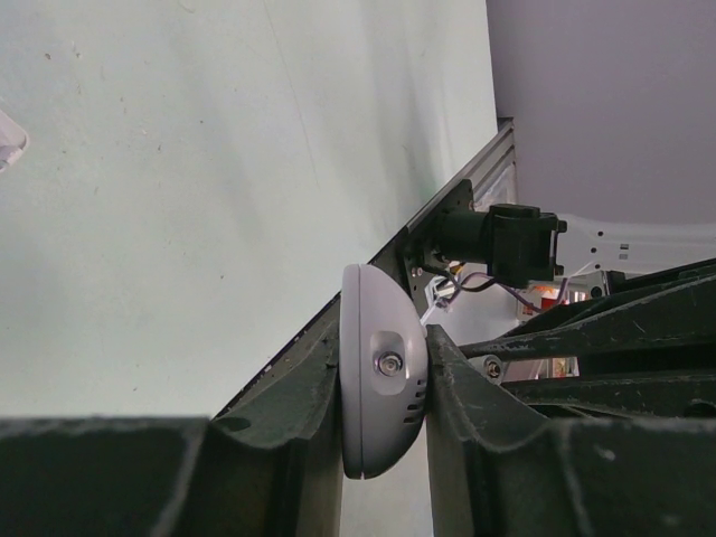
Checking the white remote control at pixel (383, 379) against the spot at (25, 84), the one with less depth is the white remote control at pixel (383, 379).
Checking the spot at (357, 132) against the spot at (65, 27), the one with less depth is the spot at (65, 27).
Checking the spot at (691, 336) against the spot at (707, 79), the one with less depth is the spot at (691, 336).
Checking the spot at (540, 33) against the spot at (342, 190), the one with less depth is the spot at (342, 190).
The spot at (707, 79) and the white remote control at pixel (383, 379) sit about 73.5 centimeters from each other.
